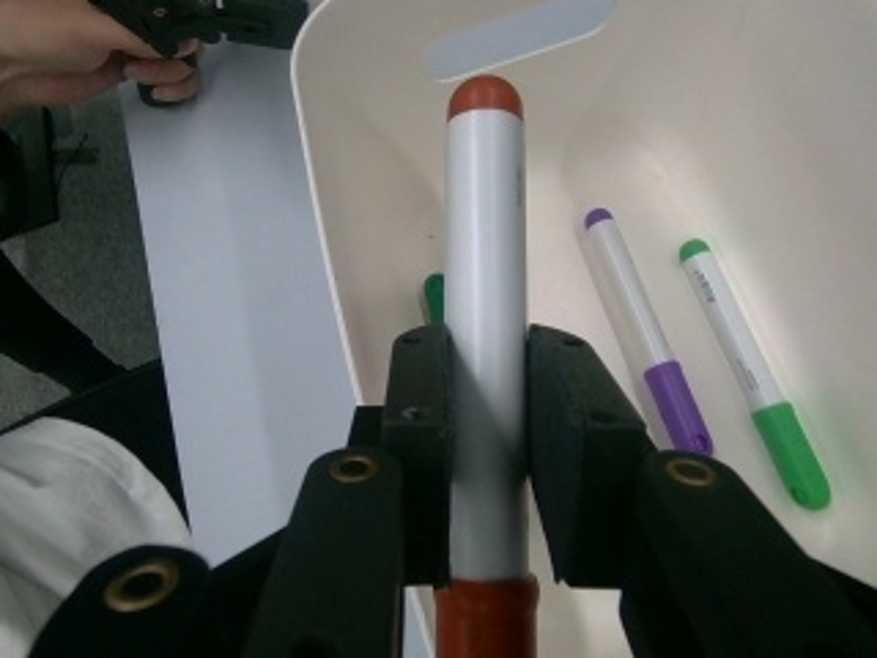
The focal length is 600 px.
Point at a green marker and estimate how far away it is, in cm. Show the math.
Pixel: (755, 374)
Endpoints: (691, 243), (817, 508)
Size in pixels = √((817 - 691)² + (508 - 243)²) = 293 px
Actual size ≈ 13.1 cm
Distance = focal length · actual size / size in pixels = 600 · 13.1 / 293 = 26.8 cm
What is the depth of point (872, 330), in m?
0.229
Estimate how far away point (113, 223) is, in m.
1.222
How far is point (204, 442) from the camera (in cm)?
32.3
